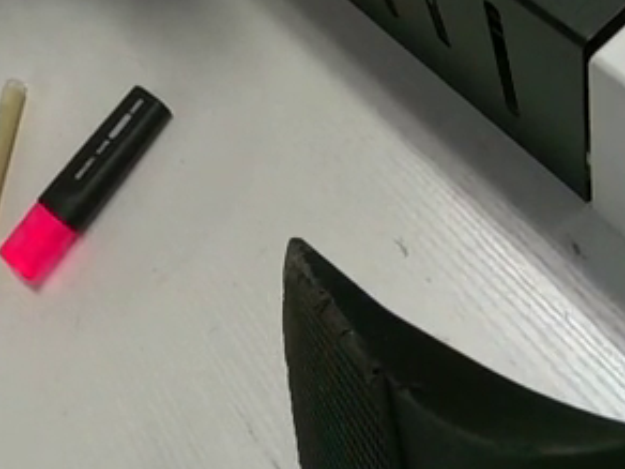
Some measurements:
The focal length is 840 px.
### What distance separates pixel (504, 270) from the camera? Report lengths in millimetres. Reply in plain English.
332 millimeters or so.

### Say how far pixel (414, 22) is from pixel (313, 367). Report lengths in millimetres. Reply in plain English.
approx 225 millimeters

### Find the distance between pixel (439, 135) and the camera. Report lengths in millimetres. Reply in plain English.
Roughly 353 millimeters.

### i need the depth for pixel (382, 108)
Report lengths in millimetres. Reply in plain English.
I'd estimate 363 millimeters.

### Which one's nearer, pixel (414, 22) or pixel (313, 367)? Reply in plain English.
Pixel (313, 367).

